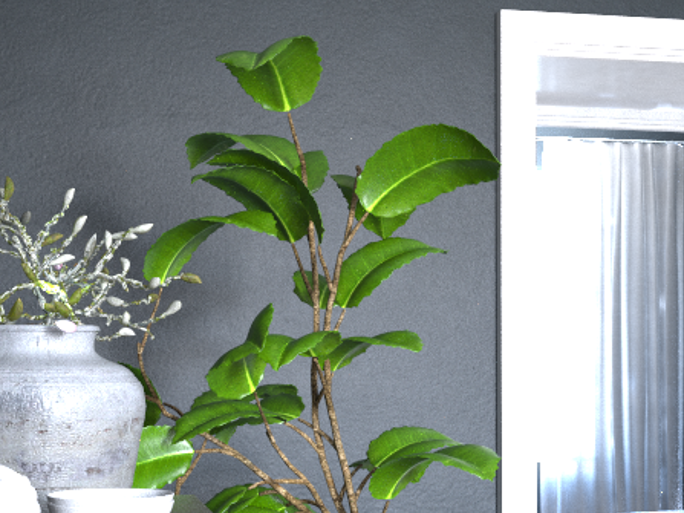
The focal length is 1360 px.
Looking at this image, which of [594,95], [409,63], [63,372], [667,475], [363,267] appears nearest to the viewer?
[63,372]

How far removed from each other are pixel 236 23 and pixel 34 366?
2080mm

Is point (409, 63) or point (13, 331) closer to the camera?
point (13, 331)

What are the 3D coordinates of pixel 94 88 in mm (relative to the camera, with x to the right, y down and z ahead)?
(-602, -406, 3334)

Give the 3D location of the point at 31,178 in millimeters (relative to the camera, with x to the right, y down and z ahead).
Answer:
(-746, -186, 3286)

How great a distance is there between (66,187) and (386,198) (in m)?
1.26

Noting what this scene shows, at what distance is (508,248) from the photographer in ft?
11.4

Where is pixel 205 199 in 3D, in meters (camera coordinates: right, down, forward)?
(-0.34, -0.14, 3.37)

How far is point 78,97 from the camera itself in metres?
3.33

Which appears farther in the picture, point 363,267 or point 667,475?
point 667,475

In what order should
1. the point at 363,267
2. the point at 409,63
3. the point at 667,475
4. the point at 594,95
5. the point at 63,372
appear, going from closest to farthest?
1. the point at 63,372
2. the point at 363,267
3. the point at 409,63
4. the point at 594,95
5. the point at 667,475

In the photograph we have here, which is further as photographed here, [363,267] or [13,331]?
[363,267]

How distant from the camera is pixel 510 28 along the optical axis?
139 inches

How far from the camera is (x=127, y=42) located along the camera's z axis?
3359 millimetres

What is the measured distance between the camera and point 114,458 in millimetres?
1486

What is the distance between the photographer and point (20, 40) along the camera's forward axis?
331 cm

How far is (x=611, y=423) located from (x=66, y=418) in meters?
7.21

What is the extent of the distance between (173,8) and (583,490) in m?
5.57

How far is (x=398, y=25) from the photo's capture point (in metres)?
3.50

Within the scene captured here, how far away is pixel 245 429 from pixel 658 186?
18.8 feet

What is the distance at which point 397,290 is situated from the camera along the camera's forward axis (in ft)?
11.3

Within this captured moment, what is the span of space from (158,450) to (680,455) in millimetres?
6700

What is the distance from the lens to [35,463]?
56.4 inches
